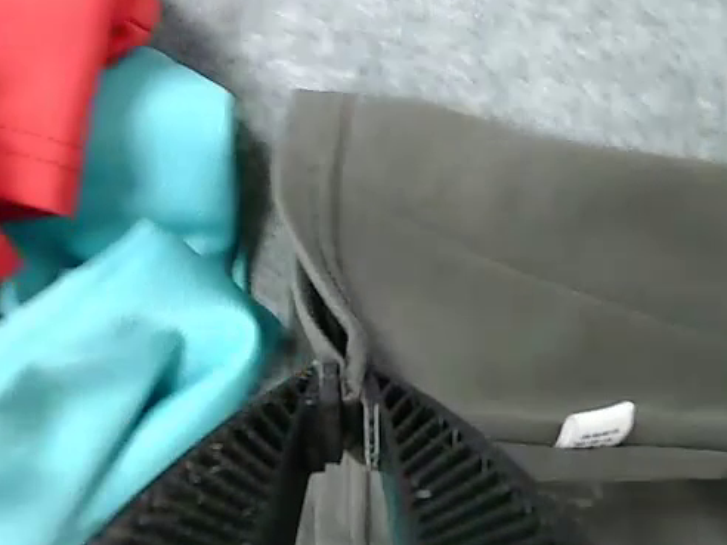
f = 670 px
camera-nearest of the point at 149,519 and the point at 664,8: The point at 149,519.
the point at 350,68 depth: 23.2 cm.
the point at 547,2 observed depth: 23.2 cm.
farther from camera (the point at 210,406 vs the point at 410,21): The point at 410,21.
